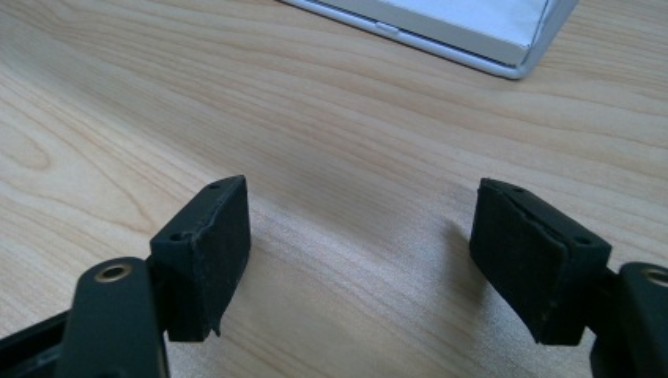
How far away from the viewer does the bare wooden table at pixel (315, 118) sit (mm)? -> About 129 mm
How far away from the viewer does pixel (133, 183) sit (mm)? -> About 115 mm
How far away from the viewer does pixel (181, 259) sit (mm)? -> About 62 mm
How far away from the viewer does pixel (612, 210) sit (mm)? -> About 111 mm
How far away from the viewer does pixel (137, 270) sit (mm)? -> About 61 mm
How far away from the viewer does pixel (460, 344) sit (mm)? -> About 92 mm
